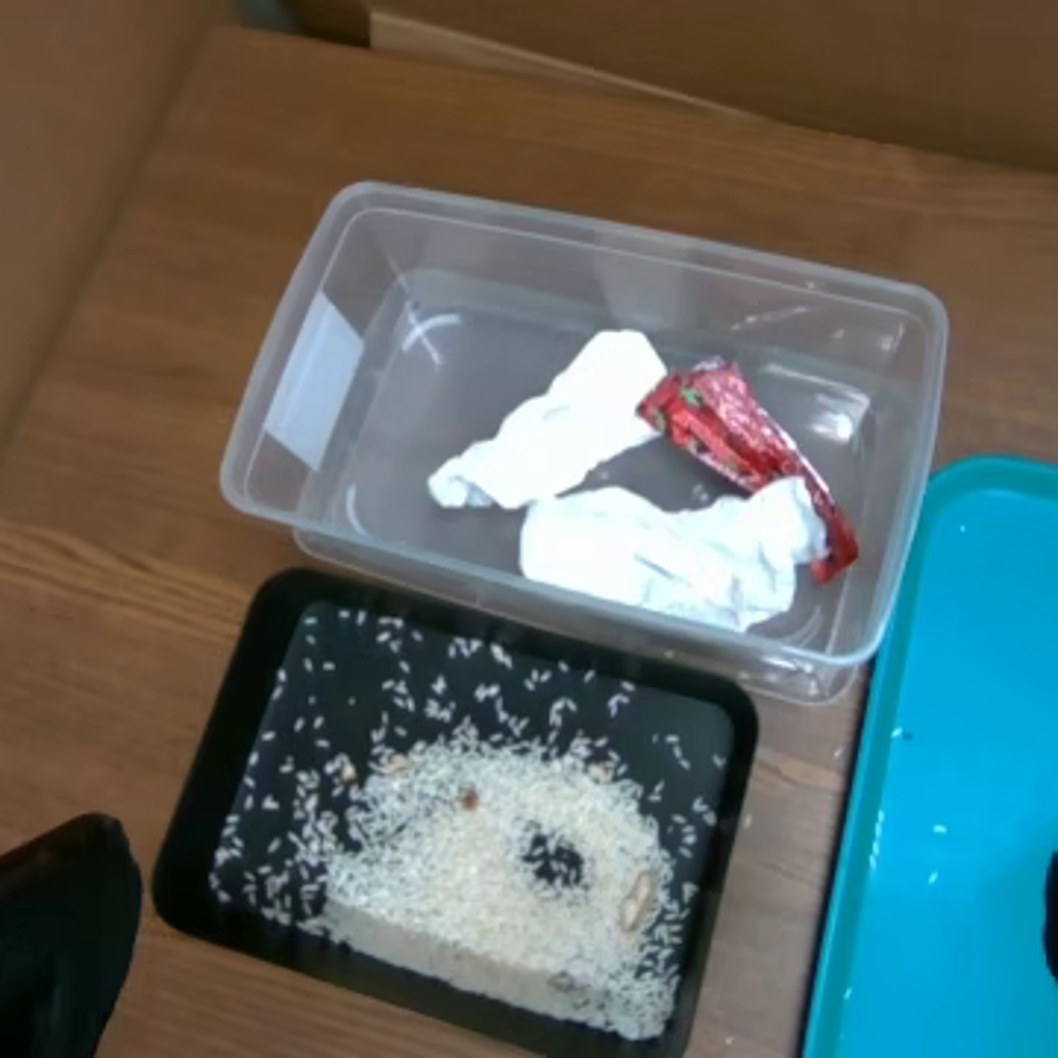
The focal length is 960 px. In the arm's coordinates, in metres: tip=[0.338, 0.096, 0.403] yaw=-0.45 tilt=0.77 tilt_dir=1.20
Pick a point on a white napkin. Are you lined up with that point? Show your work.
White napkin: pixel (571, 427)
Going straight down, the gripper lands at: (657, 842)
Error right in the picture ~ -0.044 m
Error up in the picture ~ 0.213 m
Picture right, in the arm's axes = (cos(yaw), sin(yaw)) = (cos(-0.45), sin(-0.45)) = (0.900, -0.435)
Picture up, in the arm's axes = (-sin(yaw), cos(yaw)) = (0.435, 0.900)
Move = error right * picture right + error up * picture up = -0.044 * (0.900, -0.435) + 0.213 * (0.435, 0.900) = (0.053, 0.211) m
Goal = tip + move = (0.338, 0.096) + (0.053, 0.211) = (0.391, 0.307) m
Length of the move = sqrt(0.053**2 + 0.211**2) = 0.218 m
Lined up (within 0.02 m)? 0.218 >= 0.02, so no
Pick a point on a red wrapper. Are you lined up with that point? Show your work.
Red wrapper: pixel (700, 409)
Going straight down, the gripper lands at: (657, 842)
Error right in the picture ~ 0.026 m
Error up in the picture ~ 0.219 m
Picture right, in the arm's axes = (cos(yaw), sin(yaw)) = (cos(-0.45), sin(-0.45)) = (0.900, -0.435)
Picture up, in the arm's axes = (-sin(yaw), cos(yaw)) = (0.435, 0.900)
Move = error right * picture right + error up * picture up = 0.026 * (0.900, -0.435) + 0.219 * (0.435, 0.900) = (0.119, 0.186) m
Goal = tip + move = (0.338, 0.096) + (0.119, 0.186) = (0.457, 0.282) m
Length of the move = sqrt(0.119**2 + 0.186**2) = 0.221 m
Lined up (within 0.02 m)? 0.221 >= 0.02, so no
